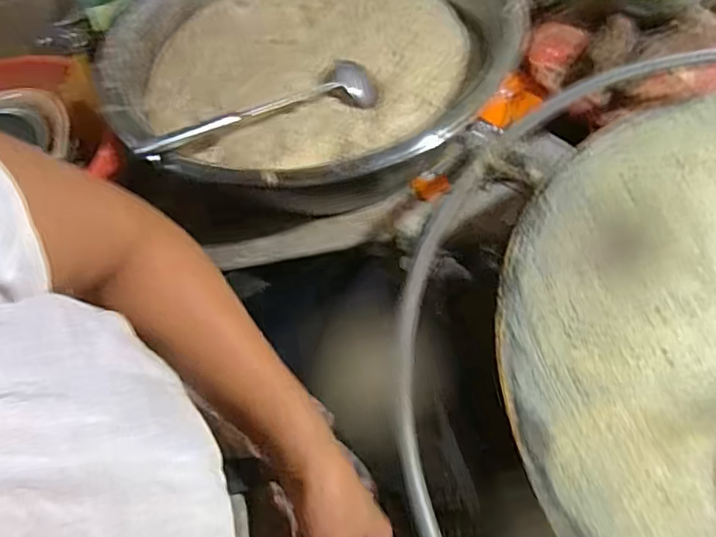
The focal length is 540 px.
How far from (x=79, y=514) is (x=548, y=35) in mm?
939

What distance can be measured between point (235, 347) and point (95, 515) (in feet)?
0.544

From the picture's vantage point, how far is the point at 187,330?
373mm

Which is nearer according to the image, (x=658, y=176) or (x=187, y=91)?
(x=658, y=176)

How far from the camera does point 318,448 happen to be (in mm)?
366

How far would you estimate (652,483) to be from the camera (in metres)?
0.379

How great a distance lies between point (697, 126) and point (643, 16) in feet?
1.101

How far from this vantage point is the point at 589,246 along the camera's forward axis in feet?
1.618

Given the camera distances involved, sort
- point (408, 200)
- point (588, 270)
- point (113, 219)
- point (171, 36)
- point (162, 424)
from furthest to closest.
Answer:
point (171, 36) → point (408, 200) → point (588, 270) → point (113, 219) → point (162, 424)

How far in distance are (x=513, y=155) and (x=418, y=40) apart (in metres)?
0.231

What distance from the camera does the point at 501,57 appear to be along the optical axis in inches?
26.74

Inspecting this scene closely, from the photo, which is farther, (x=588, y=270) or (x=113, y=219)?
(x=588, y=270)

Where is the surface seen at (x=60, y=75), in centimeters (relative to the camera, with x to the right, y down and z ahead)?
(-46.6, -30.3, 88.0)

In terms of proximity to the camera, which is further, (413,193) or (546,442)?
(413,193)

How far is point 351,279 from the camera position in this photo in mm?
800

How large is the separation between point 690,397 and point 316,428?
0.293 m

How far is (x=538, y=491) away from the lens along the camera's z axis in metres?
0.392

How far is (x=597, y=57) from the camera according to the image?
778mm

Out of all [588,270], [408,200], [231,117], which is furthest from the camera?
[408,200]

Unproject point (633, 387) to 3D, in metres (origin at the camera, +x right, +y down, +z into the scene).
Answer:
(0.223, 0.096, 0.418)

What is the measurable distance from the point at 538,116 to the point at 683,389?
36.5 cm

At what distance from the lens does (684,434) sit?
1.283 ft

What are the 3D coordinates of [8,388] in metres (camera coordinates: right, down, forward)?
(-0.134, 0.046, 0.215)
